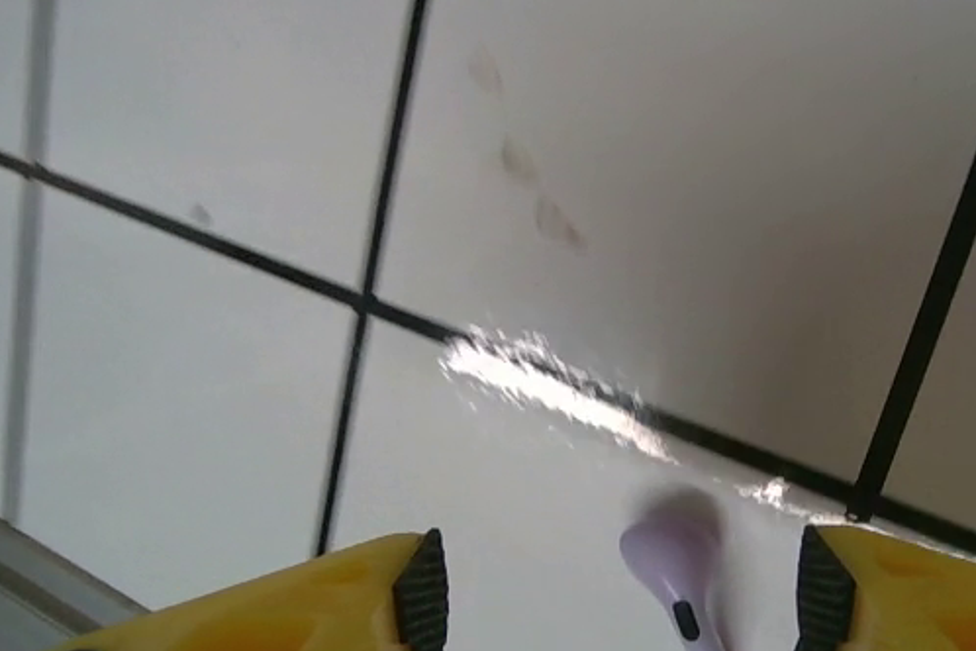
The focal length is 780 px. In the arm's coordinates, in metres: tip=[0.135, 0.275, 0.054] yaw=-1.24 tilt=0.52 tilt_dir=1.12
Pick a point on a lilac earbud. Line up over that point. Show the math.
Lilac earbud: at (671, 551)
Spot straight below the gripper: (712, 460)
Gap right in the picture ~ -0.006 m
Gap up in the picture ~ -0.015 m
Picture right, in the arm's axes = (cos(yaw), sin(yaw)) = (cos(-1.24), sin(-1.24)) = (0.325, -0.946)
Picture up, in the arm's axes = (-sin(yaw), cos(yaw)) = (0.946, 0.325)
Move = gap right * picture right + gap up * picture up = -0.006 * (0.325, -0.946) + (-0.015) * (0.946, 0.325) = (-0.016, 0.001) m
New position = tip + move = (0.135, 0.275) + (-0.016, 0.001) = (0.119, 0.276) m
Distance to move = sqrt((-0.016)**2 + 0.001**2) = 0.016 m
Lined up before moving (within 0.02 m)? 0.016 < 0.02, so yes
